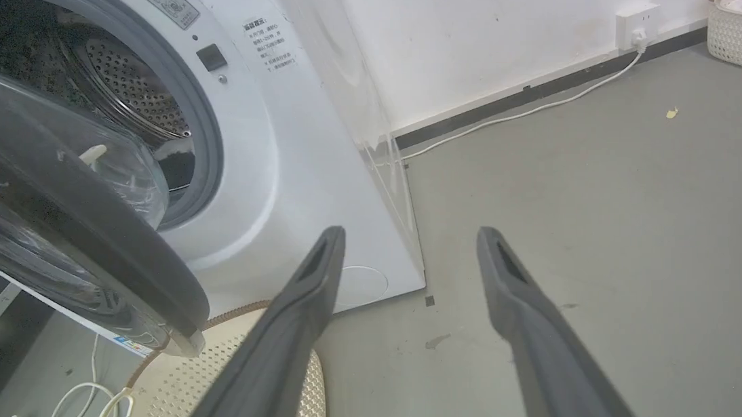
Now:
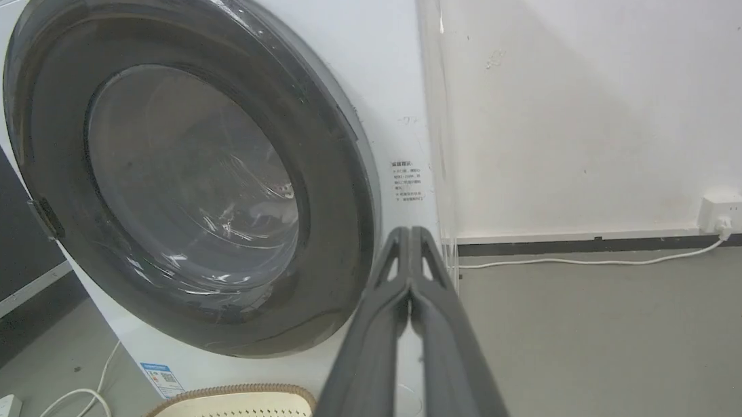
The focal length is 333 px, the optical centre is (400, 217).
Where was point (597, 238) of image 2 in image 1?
[526, 88]
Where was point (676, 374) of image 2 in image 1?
[612, 185]
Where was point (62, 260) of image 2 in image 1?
[6, 283]
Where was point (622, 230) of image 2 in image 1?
[547, 73]
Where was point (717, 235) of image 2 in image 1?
[635, 50]
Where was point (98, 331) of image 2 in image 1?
[75, 334]
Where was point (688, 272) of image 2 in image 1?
[615, 95]
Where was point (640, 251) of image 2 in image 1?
[568, 89]
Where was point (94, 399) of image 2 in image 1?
[94, 389]
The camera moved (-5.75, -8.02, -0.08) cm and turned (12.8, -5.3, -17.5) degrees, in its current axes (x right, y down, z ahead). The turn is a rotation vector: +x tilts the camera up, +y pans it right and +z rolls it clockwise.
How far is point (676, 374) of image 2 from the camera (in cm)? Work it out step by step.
In image 1: (612, 185)
Lens distortion: too large to triangulate
Depth by eye ≈ 60.0 cm
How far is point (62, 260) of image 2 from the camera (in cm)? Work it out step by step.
In image 1: (6, 283)
Lens distortion: too large to triangulate
Depth by eye ≈ 102.7 cm
